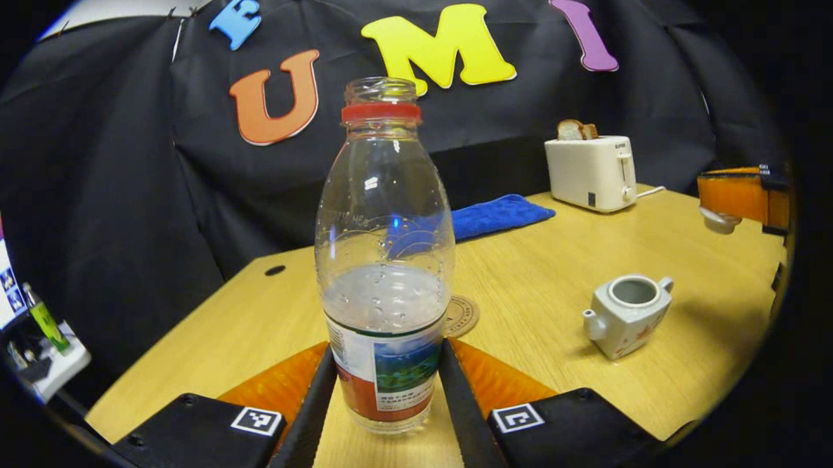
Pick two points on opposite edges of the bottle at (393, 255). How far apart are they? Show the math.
True size ≈ 5.0 cm
Opposite edges: (315, 255), (453, 255)
Size in the image = 453 - 315 = 138 px
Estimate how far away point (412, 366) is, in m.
0.10
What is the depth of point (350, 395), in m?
0.12
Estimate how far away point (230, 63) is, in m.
0.60
